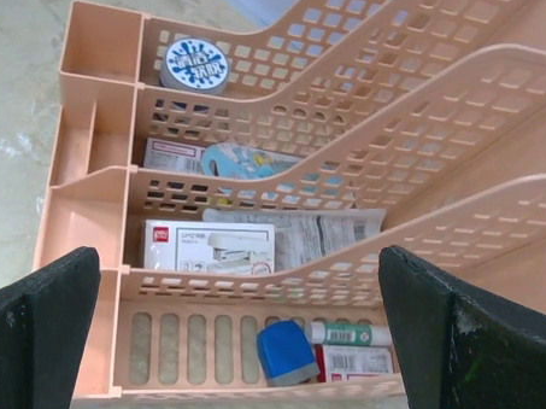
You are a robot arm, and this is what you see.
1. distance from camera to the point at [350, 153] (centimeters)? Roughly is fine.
35 centimeters
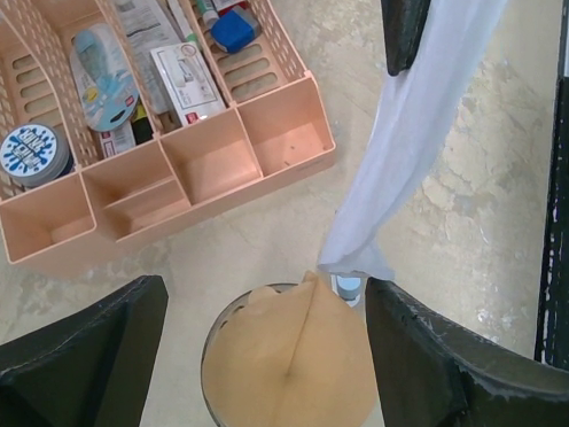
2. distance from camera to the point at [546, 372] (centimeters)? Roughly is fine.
7 centimeters
